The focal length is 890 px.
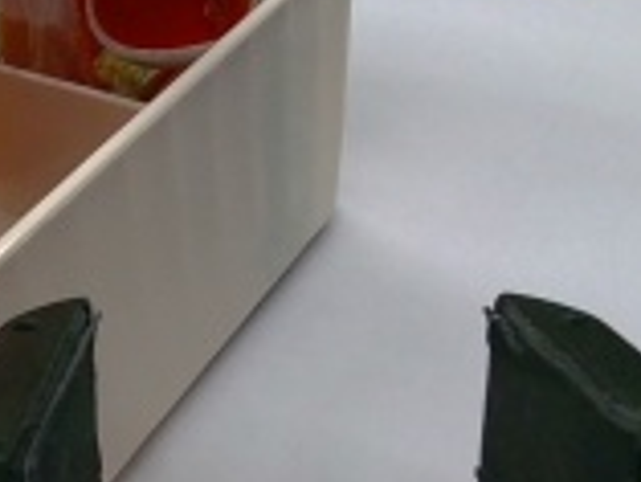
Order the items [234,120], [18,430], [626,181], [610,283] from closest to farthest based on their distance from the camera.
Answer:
[18,430]
[234,120]
[610,283]
[626,181]

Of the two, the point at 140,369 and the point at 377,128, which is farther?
the point at 377,128

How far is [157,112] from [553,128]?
0.180 metres

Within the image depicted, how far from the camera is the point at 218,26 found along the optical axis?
0.639ft

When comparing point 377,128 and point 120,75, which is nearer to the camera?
point 120,75

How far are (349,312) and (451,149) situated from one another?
80 millimetres

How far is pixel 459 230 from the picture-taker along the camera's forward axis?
26.8 cm

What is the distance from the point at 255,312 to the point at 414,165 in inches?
3.14

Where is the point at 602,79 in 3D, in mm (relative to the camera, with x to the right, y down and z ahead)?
(96, -55, 324)

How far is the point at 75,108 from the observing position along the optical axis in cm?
22.2

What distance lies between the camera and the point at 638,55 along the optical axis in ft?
1.099

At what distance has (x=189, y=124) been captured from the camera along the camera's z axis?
0.169m

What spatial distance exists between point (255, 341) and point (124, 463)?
5.3cm

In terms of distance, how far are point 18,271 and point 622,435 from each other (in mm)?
95

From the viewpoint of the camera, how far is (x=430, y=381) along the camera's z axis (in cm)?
22.7

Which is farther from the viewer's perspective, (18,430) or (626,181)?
(626,181)

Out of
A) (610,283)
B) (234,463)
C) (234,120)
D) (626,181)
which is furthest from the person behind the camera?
(626,181)

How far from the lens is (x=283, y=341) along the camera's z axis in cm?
23.7

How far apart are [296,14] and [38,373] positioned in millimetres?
132

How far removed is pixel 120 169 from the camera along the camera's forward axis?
0.501 feet

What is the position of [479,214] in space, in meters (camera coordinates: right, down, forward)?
(0.047, -0.007, 0.274)

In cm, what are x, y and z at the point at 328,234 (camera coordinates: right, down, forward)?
(0.2, -0.1, 26.8)

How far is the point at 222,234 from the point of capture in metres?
0.202
